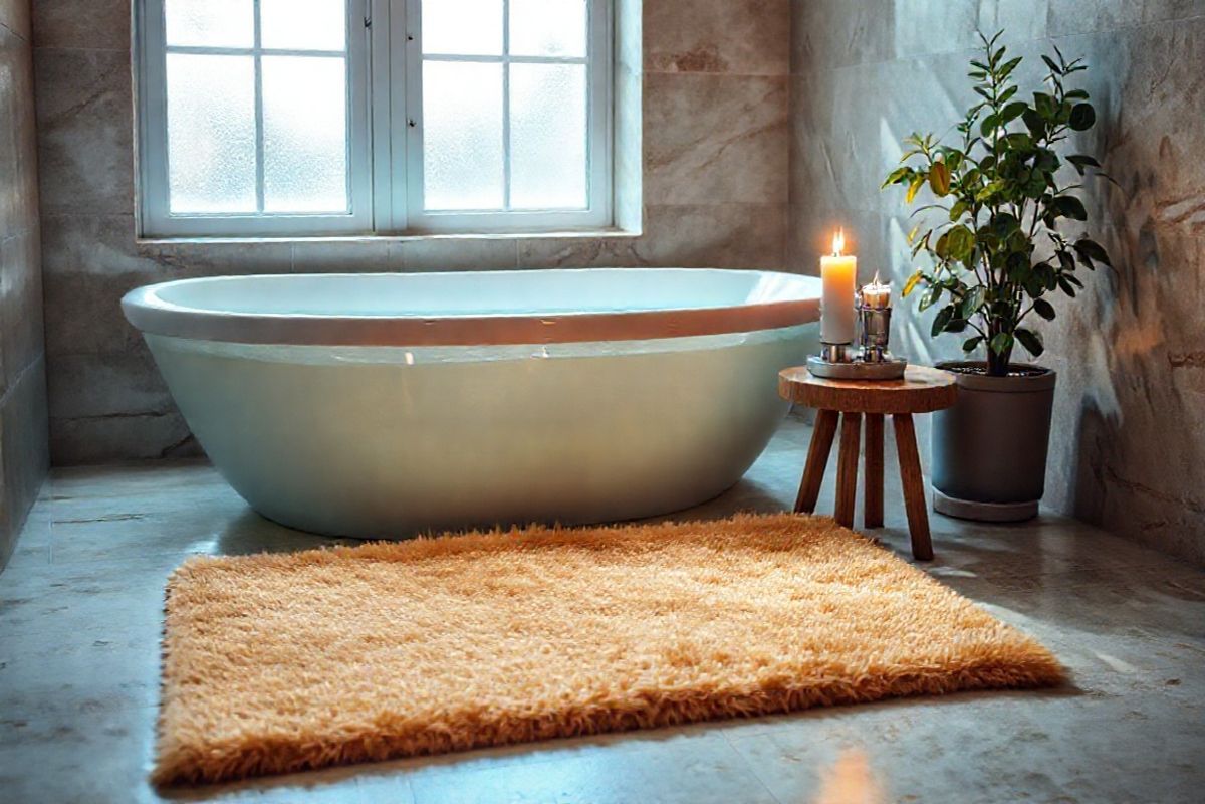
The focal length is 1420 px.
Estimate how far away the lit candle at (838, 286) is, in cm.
309.0
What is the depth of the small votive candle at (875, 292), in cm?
309.0
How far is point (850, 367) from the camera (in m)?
3.055
